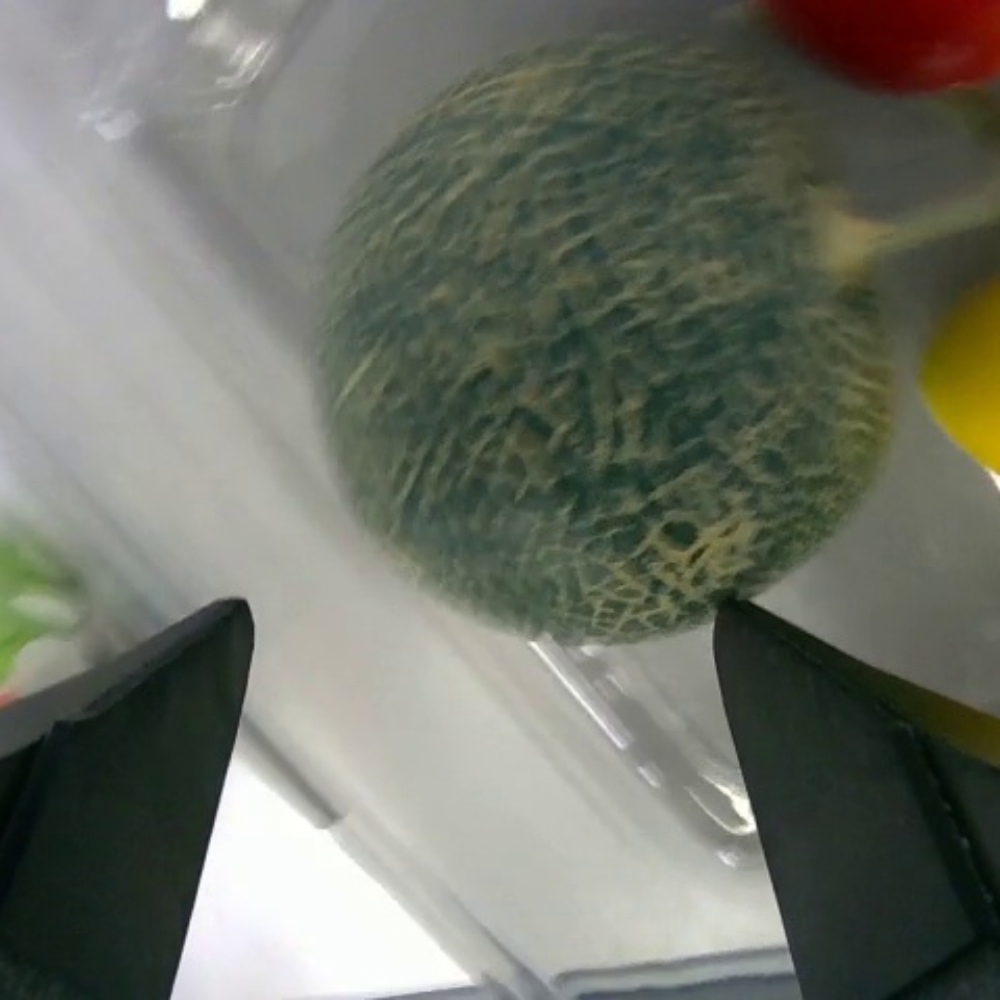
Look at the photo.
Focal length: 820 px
Operator: Drag the red fruit at pixel [919, 32] horizontally toward the nearest side edge of the frame. Which of its sides is at the back, right or left?
Robot: left
Operator: Trimming a strip off just one side edge, which side, right or left, would you crop to cut out the netted green melon at pixel [607, 355] but keep the red fruit at pixel [919, 32]?
Robot: left
Operator: If you spun the picture half a turn, which of the netted green melon at pixel [607, 355] or the red fruit at pixel [919, 32] would sit lower in the frame?
Robot: the red fruit
